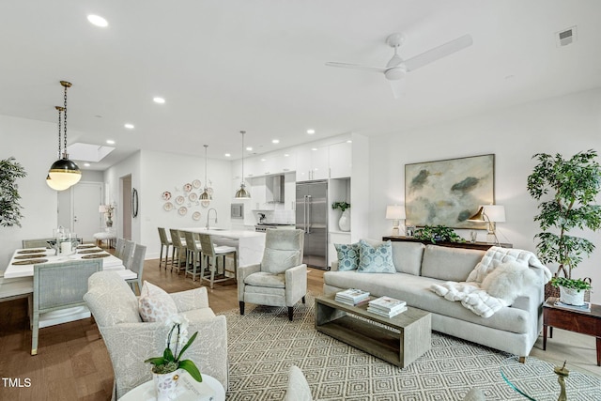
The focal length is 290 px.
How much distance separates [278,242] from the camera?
396 centimetres

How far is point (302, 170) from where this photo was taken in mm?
6879

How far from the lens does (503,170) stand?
4.54m

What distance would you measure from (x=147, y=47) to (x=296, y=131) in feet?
10.8

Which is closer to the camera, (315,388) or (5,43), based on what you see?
(315,388)

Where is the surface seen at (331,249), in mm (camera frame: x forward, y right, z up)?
(6301, 663, -1061)

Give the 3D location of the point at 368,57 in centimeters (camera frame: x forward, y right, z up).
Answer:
(295, 69, 145)

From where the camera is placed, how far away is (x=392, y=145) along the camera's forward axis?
595cm

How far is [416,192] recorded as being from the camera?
5.52 metres

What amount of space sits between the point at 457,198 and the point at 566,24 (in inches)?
117

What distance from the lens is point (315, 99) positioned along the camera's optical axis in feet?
13.3

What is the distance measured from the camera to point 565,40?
2.65 m

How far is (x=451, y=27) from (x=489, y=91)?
1857mm

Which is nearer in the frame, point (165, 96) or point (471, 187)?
point (165, 96)

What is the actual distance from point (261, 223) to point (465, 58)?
6.44 metres

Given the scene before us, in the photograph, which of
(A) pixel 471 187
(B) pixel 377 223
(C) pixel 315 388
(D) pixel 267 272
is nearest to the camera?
(C) pixel 315 388

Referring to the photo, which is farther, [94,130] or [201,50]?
[94,130]

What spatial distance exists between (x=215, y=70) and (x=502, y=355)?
4.00 meters

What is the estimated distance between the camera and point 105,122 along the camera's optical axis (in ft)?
16.8

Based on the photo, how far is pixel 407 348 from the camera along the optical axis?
2387 millimetres

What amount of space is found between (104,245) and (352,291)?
10.3 m

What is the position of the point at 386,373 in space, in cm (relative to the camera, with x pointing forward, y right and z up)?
(234, 69, -140)

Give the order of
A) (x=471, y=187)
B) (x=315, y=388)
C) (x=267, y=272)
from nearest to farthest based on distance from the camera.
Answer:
1. (x=315, y=388)
2. (x=267, y=272)
3. (x=471, y=187)
